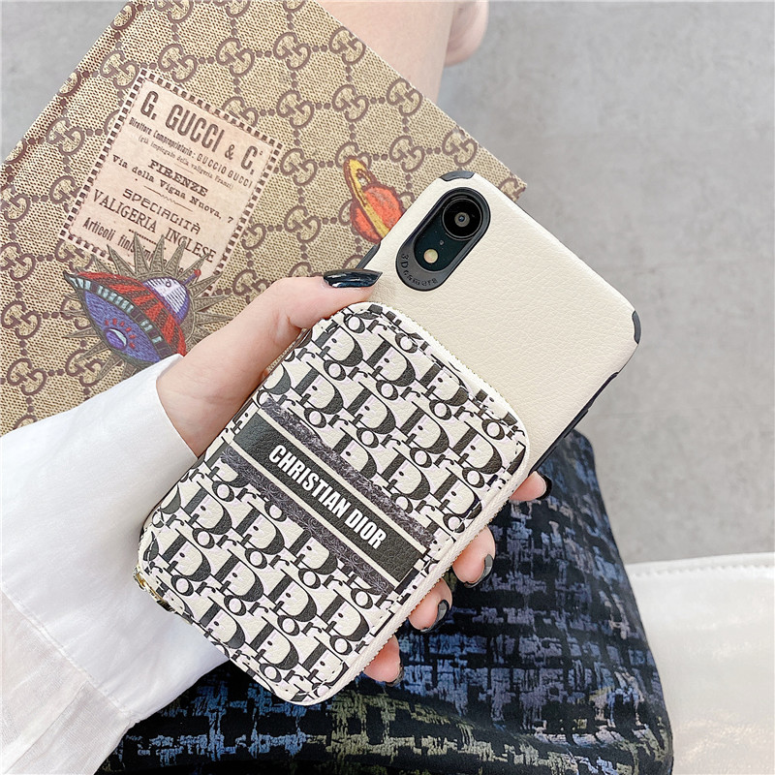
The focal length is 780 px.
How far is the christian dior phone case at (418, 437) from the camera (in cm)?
23.4
